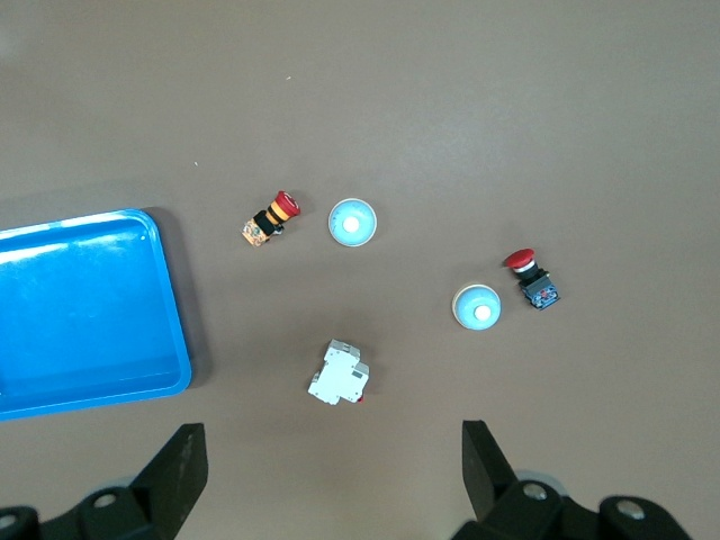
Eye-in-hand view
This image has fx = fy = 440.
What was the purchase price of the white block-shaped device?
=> Its price cannot be determined from the photo.
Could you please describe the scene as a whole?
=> A plain greyish surface is viewed from above, with a shiny blue tray partly in view on the left. Two red-topped push-button components, two round light-blue objects with white centres and a white block-shaped device are spread out to its right. Dark gripper fingers reach in from the bottom corners.
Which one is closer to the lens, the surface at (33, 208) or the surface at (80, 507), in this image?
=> surface at (80, 507)
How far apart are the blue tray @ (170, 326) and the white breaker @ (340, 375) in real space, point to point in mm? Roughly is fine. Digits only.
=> 239
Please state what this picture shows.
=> The picture shows a blue tray, two round light-blue objects, two red-topped push-button switches and a white device on a plain greyish surface, with dark gripper parts at the bottom edge.
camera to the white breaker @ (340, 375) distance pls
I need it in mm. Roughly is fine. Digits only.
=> 592
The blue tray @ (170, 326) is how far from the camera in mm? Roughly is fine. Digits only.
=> 588
